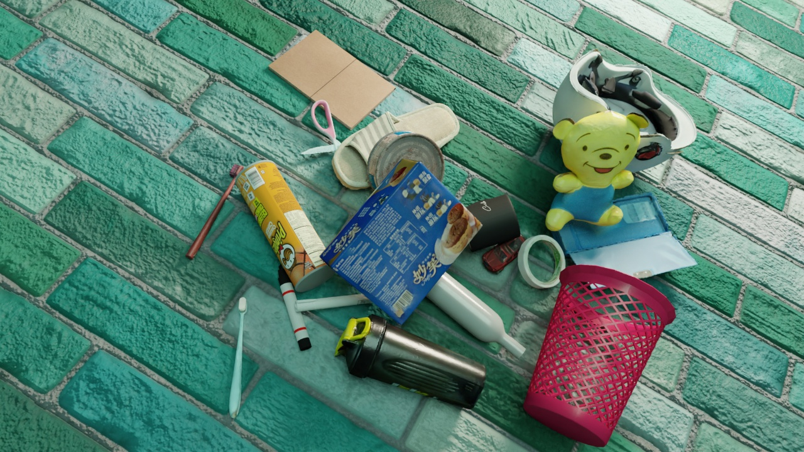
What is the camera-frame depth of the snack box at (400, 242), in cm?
88.8
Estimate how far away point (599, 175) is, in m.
0.95
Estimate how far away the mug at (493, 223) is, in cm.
100.8
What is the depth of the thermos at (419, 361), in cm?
86.7
